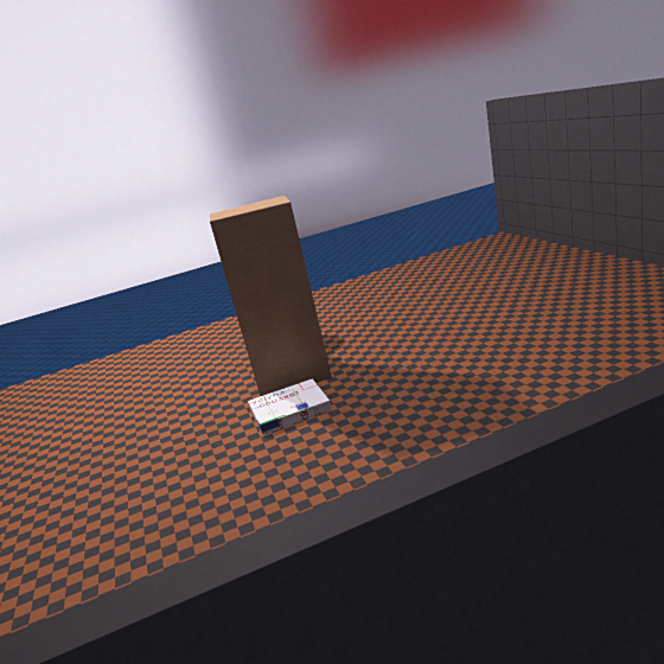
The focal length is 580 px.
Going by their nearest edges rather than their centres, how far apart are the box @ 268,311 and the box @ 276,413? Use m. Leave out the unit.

0.015

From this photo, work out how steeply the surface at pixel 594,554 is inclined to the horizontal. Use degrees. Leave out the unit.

90

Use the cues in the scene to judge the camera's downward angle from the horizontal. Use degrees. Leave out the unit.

21

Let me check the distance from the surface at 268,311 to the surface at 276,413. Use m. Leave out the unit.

0.138

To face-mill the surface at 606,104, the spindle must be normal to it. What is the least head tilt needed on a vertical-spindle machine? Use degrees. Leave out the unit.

90

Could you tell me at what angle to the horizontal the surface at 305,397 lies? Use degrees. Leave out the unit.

0

